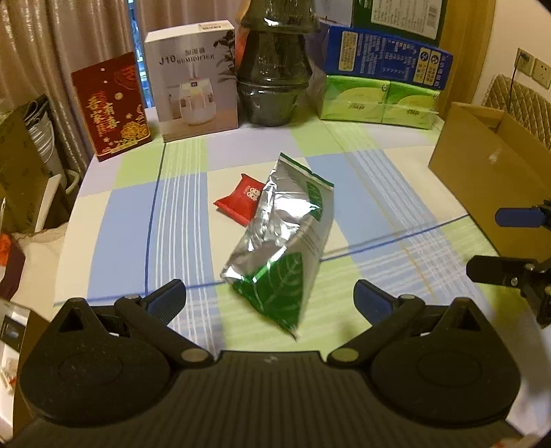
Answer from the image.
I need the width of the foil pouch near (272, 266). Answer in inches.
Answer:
About 3.1 in.
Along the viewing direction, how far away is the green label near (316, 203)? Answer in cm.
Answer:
About 25.3 cm.
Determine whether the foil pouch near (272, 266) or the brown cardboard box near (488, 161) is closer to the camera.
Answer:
The foil pouch.
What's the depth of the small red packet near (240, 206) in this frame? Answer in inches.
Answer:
About 11.2 in.
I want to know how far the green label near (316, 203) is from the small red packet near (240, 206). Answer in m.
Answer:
About 0.085 m.
